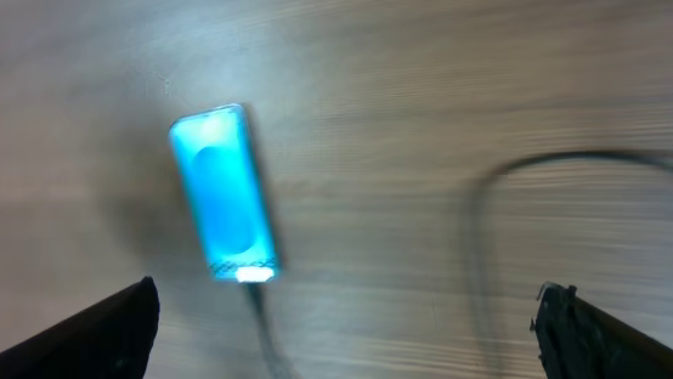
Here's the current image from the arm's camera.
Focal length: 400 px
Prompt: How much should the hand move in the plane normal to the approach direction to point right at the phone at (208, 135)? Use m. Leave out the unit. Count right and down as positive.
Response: -0.115, 0.043

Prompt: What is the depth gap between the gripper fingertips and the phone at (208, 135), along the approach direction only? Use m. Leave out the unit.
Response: 0.225

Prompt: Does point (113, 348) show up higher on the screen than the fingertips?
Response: no

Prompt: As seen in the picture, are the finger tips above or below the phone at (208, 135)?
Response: below

